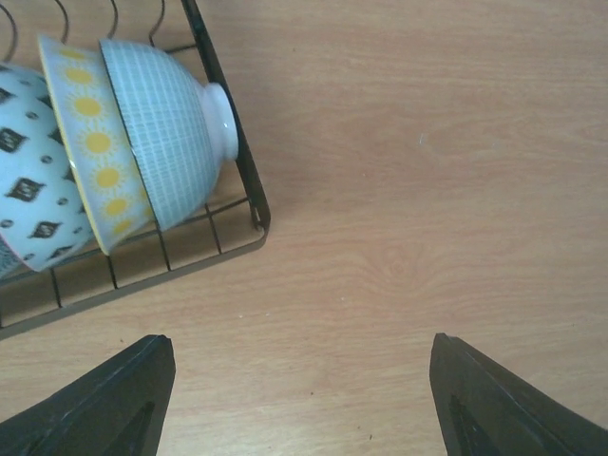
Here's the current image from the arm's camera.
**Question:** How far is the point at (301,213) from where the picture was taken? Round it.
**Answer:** about 29 centimetres

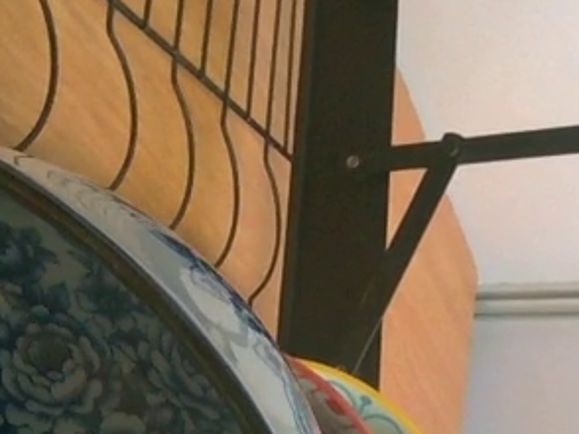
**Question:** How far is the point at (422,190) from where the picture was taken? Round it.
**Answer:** about 33 centimetres

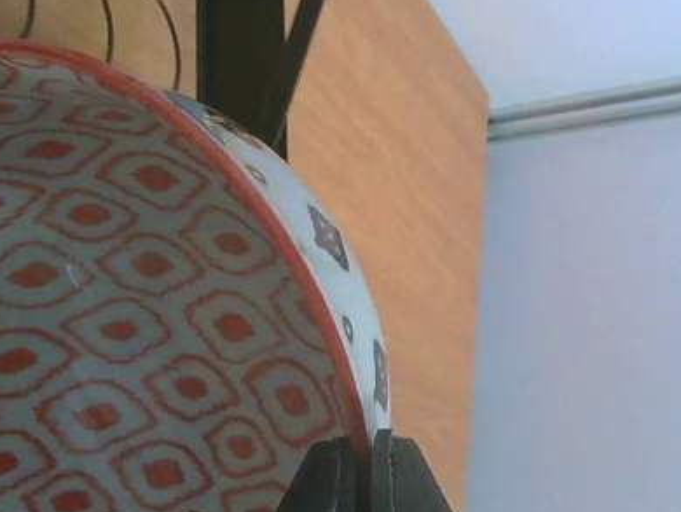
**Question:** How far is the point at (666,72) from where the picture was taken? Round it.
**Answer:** about 65 centimetres

